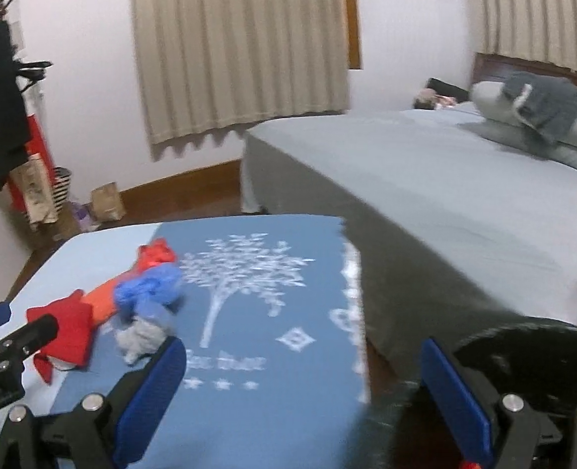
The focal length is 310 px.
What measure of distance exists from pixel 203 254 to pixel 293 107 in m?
1.984

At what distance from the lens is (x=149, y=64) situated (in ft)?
5.424

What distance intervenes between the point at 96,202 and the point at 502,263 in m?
2.279

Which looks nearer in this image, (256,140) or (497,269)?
(497,269)

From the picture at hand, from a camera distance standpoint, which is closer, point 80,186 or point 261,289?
point 261,289

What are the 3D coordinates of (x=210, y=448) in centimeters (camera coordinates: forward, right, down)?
(19.0, -6.4, 16.6)

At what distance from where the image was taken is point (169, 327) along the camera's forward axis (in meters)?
0.288

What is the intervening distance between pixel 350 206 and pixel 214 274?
0.494 metres

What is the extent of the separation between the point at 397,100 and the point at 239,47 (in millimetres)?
1530

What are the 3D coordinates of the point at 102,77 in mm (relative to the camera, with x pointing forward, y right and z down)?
(1596, -1281, -1102)

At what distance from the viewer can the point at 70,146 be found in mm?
1705

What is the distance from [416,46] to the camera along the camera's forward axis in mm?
2304

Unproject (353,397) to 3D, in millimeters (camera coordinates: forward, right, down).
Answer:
(230, 55, 140)

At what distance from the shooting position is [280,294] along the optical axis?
347mm

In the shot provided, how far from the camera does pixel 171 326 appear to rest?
0.963ft

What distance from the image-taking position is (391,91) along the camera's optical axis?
8.051 feet

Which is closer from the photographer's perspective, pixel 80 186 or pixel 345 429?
pixel 345 429

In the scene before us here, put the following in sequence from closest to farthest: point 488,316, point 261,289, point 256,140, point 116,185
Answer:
point 261,289 → point 488,316 → point 256,140 → point 116,185

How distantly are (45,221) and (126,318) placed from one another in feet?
4.345

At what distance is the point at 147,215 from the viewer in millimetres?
2005

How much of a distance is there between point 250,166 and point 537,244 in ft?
5.096

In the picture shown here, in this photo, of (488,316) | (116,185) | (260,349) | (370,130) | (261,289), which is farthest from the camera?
(116,185)

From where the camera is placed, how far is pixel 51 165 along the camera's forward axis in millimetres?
1200
